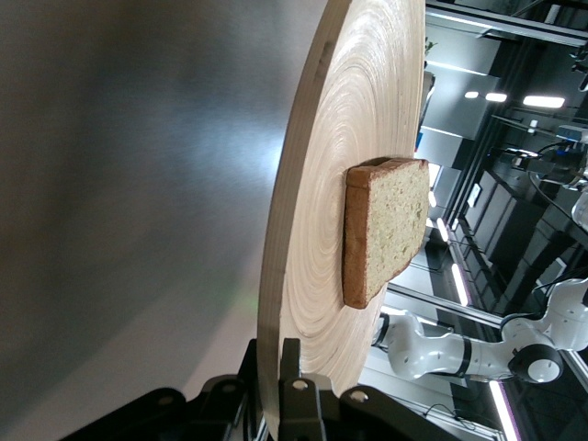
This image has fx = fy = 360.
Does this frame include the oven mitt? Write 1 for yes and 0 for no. 0
Locate the bread and estimate the distance from the camera (cm). It may not be in the frame, in which case answer "unknown". (381, 231), 24.3 cm
Find a plate. Give the pixel, then the depth in cm. It may not be in the frame, in which case answer "unknown". (312, 211), 17.9 cm
